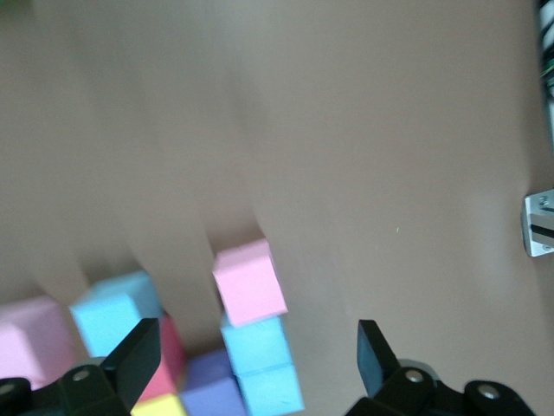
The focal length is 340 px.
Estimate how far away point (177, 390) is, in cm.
36.7
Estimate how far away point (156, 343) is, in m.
0.15
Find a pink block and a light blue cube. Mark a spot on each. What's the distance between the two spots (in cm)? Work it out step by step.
Pink block: at (245, 275), depth ≈ 33.3 cm
Light blue cube: at (256, 346), depth ≈ 35.4 cm
Offset in the image plane ≈ 8.0 cm
Depth offset = 35.4 - 33.3 = 2.1 cm
Distance = sqrt(offset in the image plane^2 + depth offset^2) = sqrt(8.0^2 + 2.1^2) = 8.3 cm
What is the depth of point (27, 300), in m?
0.39
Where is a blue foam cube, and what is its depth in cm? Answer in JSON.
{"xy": [116, 303], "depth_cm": 33.2}
